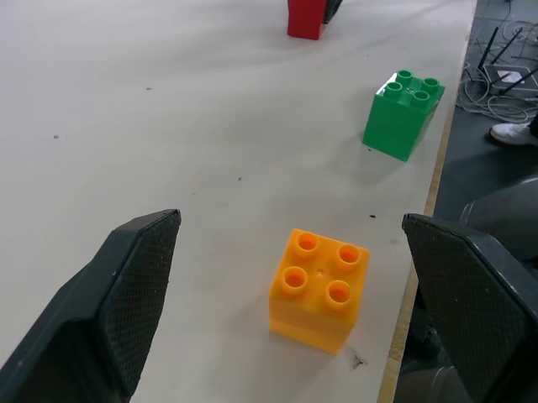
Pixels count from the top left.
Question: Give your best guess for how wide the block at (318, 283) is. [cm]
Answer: ~3.2 centimetres

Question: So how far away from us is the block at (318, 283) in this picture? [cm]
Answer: ~12.4 centimetres

